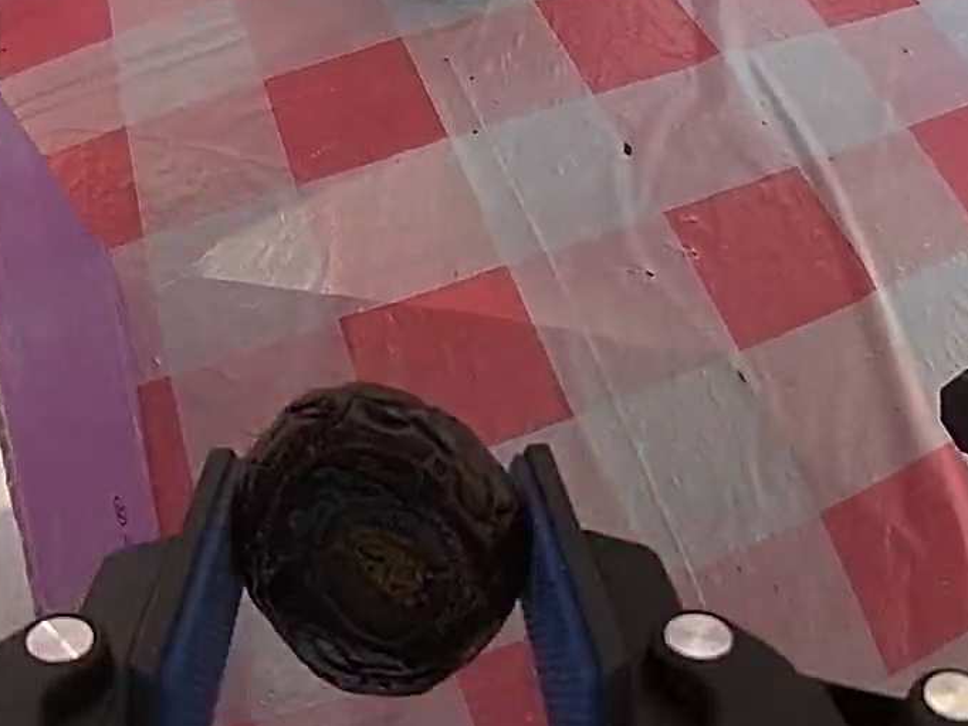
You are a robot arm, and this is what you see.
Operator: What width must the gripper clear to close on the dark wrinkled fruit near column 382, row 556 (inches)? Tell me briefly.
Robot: I'd put it at 1.5 inches.
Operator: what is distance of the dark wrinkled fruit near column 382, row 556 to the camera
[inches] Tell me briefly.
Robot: About 4.0 inches.
